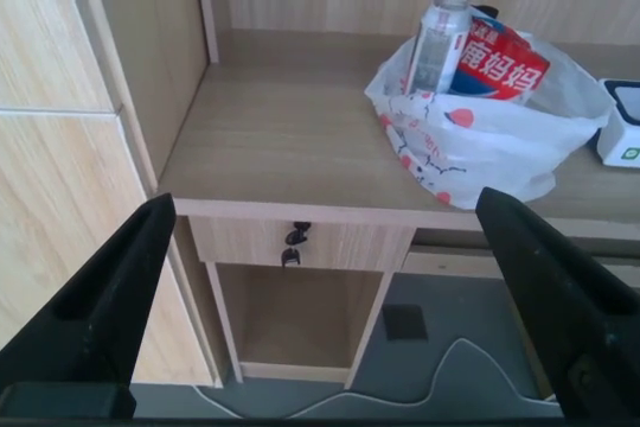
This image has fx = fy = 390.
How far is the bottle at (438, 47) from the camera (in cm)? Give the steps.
Actual size: about 5.1 cm
Opposite edges: (416, 42), (460, 53)
Apparent size = sqrt((460 - 416)^2 + (53 - 42)^2) = 45 px
Depth = focal length * actual size / apparent size = 390 * 5.1 / 45 = 44.2 cm
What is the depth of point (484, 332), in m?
1.106
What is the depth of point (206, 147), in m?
0.522
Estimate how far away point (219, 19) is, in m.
0.669
